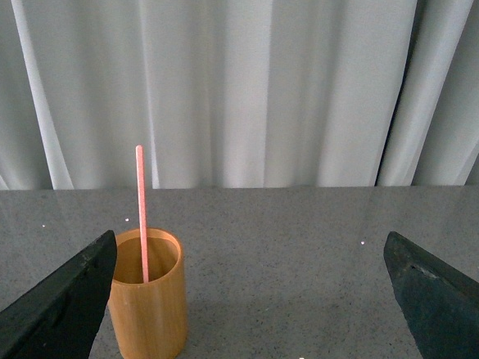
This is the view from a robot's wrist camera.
left/right shift for the cup ... left 7 centimetres
the cup vertical displacement from end effector boresight, wrist camera ... down 20 centimetres
TCP approach offset of the cup ... 12 centimetres
